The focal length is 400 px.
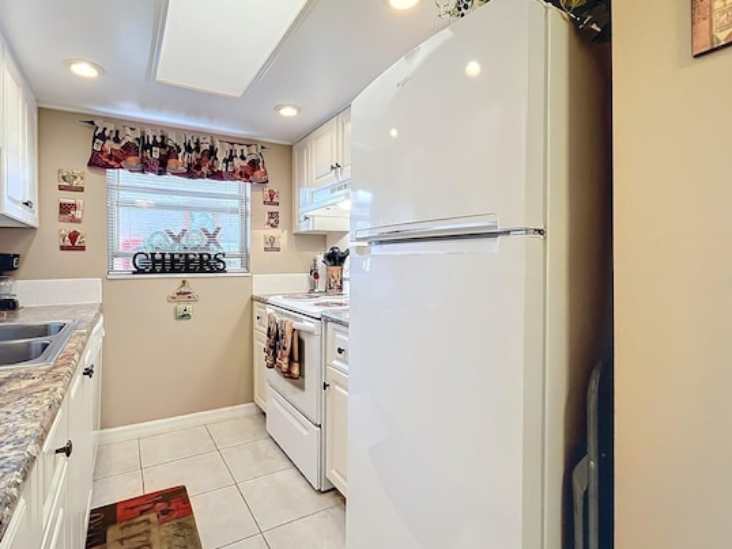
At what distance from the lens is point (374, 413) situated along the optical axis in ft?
4.23

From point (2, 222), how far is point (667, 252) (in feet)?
9.39

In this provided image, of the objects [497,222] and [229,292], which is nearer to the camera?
[497,222]

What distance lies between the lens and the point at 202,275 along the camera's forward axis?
2944mm

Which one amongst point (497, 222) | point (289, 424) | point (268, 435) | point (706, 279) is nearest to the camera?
point (706, 279)

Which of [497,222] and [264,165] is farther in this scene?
[264,165]

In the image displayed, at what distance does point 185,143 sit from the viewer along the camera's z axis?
2.85 meters

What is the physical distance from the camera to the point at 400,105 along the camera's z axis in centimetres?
116

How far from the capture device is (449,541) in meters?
1.02

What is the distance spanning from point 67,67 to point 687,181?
2540 mm

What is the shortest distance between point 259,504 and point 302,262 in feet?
6.25

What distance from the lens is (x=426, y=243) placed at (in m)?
1.09

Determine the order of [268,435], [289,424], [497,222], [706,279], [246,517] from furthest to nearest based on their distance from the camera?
[268,435]
[289,424]
[246,517]
[497,222]
[706,279]

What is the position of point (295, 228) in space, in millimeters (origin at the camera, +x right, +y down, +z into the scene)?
(-588, -373, 3285)

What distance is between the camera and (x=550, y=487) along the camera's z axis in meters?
0.89

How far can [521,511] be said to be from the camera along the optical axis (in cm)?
86

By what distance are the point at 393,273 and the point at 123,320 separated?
232 centimetres

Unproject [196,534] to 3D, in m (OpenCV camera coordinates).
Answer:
(-0.76, 1.16, 1.72)

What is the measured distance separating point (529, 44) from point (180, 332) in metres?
2.79

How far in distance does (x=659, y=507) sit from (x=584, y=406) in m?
0.28

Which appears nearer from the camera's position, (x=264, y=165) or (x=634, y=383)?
(x=634, y=383)

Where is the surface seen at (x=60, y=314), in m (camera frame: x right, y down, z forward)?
(-1.64, 0.22, 2.05)

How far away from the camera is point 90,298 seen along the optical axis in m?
2.57
